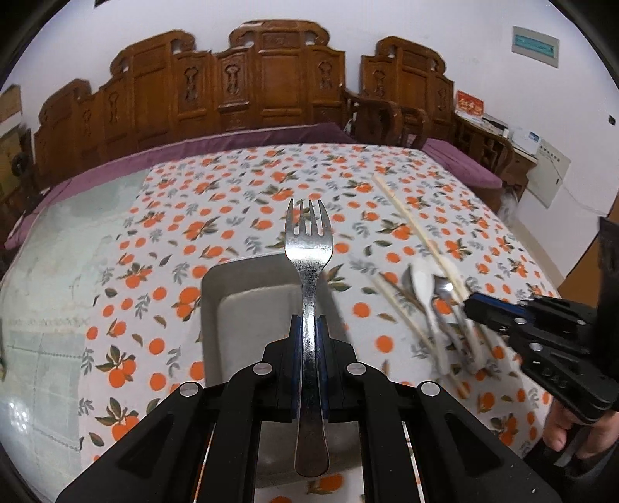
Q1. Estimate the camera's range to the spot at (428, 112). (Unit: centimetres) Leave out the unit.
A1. 115.0

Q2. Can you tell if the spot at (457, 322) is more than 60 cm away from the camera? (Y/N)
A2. N

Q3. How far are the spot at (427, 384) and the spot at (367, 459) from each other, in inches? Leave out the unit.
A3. 1.4

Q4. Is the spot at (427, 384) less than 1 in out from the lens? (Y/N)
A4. N

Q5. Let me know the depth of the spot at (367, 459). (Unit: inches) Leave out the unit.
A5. 1.8

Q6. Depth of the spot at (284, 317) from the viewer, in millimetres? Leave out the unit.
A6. 252

